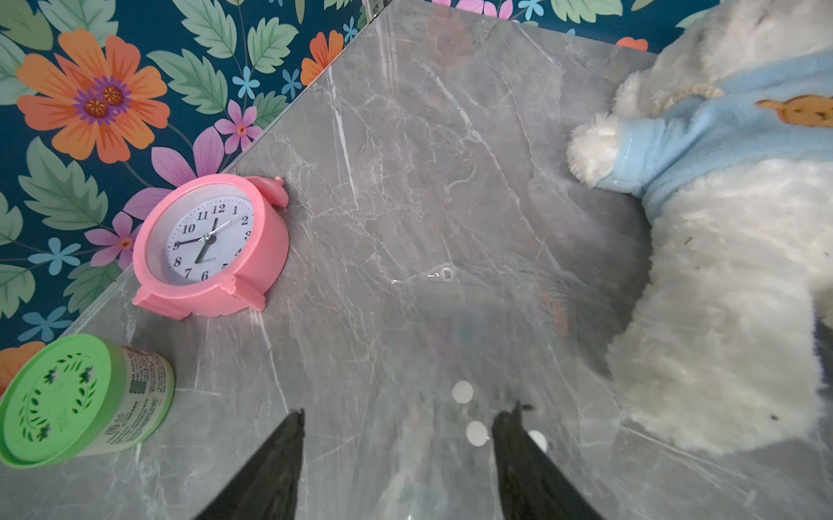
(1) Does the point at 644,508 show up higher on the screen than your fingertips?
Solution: No.
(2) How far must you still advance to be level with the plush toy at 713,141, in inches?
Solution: Roughly 4.5in.
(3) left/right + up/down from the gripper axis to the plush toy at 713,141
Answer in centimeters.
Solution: Move the gripper 17.8cm to the right and 7.0cm up.
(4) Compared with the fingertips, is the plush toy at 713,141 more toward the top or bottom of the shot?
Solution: The plush toy at 713,141 is nearer the top of the shot than the fingertips.
